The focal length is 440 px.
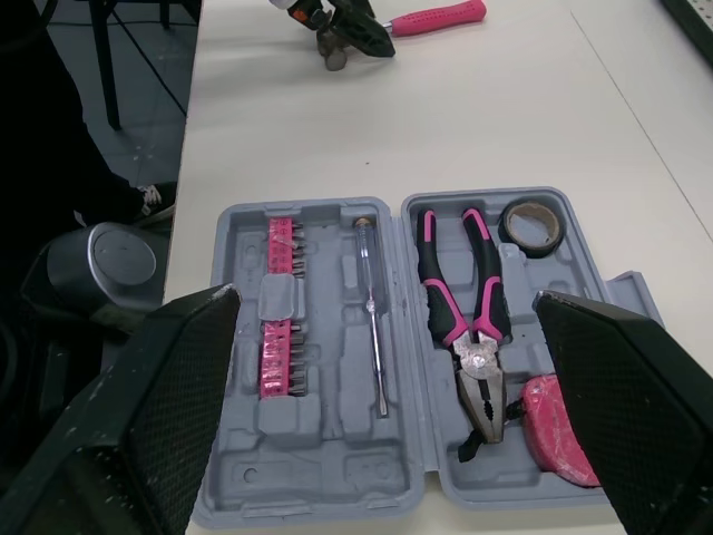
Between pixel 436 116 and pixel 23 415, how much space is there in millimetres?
376

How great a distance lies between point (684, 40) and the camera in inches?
16.91

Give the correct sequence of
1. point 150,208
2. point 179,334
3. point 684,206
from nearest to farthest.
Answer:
point 179,334 → point 684,206 → point 150,208

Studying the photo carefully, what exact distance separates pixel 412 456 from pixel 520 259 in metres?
0.143

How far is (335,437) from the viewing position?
0.238 meters

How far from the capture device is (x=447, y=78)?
40.3 centimetres

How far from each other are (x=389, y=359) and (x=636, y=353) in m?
0.190

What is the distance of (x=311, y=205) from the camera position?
301 mm

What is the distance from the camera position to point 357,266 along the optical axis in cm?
28.7

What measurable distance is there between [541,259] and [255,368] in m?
0.198

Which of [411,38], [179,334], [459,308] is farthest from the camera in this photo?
[411,38]

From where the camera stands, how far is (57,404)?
289 millimetres

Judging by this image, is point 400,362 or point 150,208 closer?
point 400,362

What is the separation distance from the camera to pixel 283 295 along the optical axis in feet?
0.883

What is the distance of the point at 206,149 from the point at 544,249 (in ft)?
0.902

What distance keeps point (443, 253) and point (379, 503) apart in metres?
0.158

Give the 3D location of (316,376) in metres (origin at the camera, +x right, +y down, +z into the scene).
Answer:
(-0.024, 0.061, 0.252)

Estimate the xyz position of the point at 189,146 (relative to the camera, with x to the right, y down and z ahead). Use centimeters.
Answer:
(-14.1, -10.6, 36.5)

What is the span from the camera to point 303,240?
0.994 feet

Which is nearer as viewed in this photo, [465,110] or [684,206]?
[684,206]

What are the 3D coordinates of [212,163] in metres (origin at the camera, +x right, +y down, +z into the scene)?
(-0.119, -0.089, 0.355)

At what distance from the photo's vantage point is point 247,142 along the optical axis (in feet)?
1.197

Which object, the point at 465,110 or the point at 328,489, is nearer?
the point at 328,489
